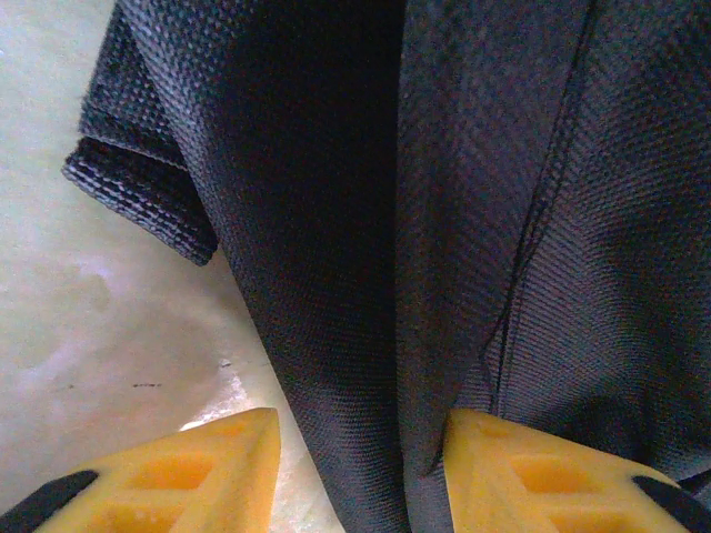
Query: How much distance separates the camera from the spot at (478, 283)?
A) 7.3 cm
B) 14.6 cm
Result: A
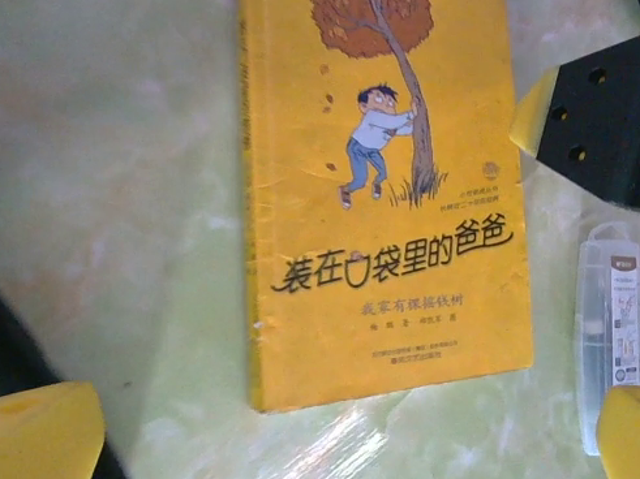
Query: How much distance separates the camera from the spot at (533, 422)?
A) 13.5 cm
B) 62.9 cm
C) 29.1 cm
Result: C
